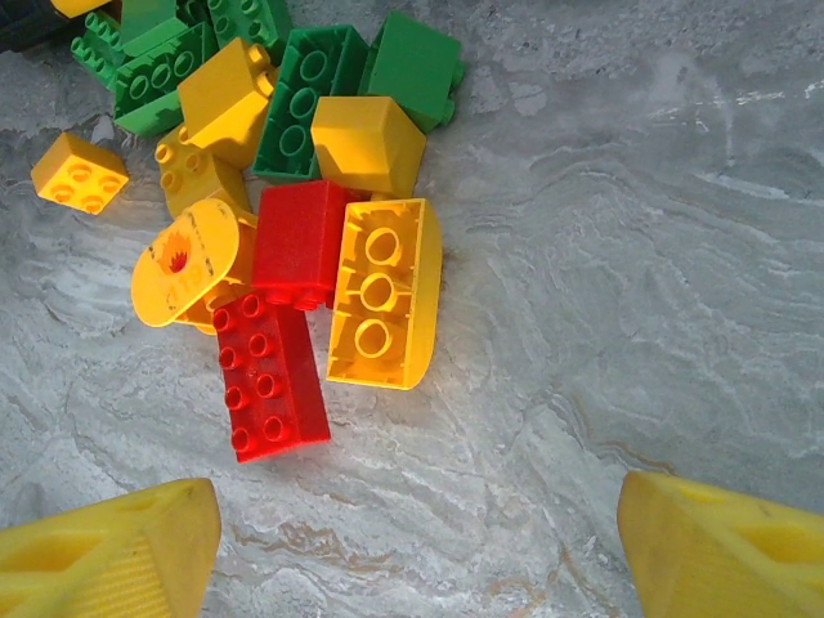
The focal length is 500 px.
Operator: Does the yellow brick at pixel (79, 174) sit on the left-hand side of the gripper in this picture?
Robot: yes
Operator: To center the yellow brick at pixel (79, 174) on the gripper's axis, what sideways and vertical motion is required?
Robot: left by 0.176 m, up by 0.025 m
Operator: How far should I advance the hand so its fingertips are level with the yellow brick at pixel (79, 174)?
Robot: 0.197 m
